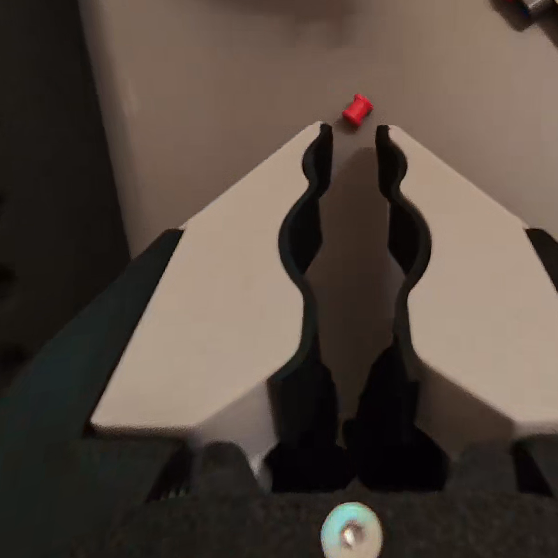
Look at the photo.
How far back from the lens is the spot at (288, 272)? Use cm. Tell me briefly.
The depth at the spot at (288, 272) is 8.8 cm.
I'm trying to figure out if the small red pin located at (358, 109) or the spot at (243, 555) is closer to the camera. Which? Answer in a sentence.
Of the spot at (243, 555) and the small red pin located at (358, 109), the one nearer the lens is the spot at (243, 555).
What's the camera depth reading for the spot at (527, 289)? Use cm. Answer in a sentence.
The spot at (527, 289) appears at a camera distance of 7.9 cm.
